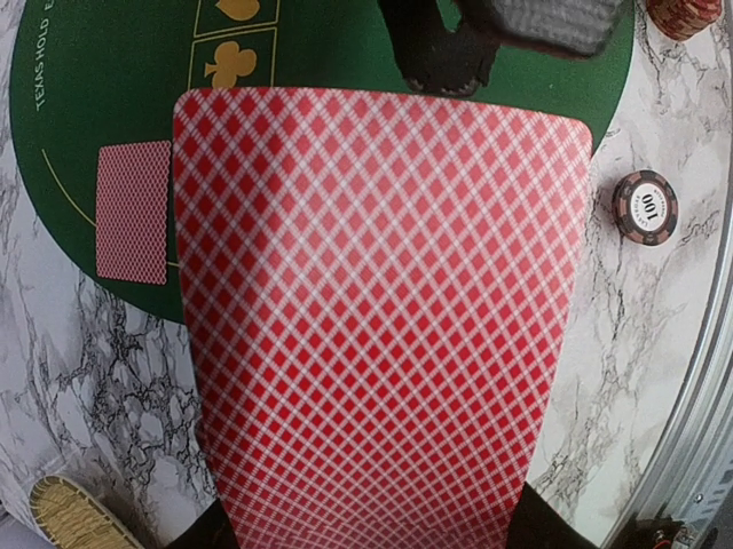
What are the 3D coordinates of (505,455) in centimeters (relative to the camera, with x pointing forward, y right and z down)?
(6.5, 2.5, 3.3)

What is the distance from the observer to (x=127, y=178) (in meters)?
0.206

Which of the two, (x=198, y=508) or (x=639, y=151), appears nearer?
(x=639, y=151)

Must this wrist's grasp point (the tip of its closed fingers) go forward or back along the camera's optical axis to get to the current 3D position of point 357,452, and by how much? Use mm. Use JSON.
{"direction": "back", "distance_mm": 31}

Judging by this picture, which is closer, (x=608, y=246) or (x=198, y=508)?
(x=608, y=246)

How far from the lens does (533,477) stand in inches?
8.66

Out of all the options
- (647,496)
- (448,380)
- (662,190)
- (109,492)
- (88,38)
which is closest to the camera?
(448,380)

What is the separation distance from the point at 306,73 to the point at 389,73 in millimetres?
45

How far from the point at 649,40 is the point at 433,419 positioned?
25.5 centimetres

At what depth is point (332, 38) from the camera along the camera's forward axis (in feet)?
0.594

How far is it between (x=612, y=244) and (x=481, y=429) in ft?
0.582

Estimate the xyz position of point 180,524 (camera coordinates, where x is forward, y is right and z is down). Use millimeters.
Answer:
(259, -166, 208)

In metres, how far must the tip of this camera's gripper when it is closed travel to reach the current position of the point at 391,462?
0.037

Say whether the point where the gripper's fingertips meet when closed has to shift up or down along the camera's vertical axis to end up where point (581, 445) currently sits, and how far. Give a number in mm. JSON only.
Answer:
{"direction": "down", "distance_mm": 54}

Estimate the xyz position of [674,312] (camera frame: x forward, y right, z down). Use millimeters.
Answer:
(192, 188, 19)

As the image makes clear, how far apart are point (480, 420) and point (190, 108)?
6.8 cm

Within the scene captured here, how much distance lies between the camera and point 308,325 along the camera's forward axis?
5.6cm

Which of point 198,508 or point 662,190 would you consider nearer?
point 662,190

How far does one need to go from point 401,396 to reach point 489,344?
0.016 metres

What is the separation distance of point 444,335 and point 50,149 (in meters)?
0.313

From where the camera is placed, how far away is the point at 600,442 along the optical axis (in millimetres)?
211

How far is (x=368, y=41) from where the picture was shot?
0.180 metres

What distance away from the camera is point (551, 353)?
6.1 cm

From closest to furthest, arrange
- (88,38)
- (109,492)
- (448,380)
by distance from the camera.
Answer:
(448,380) < (88,38) < (109,492)

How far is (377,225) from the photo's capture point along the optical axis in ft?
0.174

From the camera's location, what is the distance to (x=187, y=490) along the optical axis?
24.9 centimetres

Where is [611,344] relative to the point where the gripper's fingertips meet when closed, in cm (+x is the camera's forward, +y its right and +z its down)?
(10.6, 14.1, -1.6)
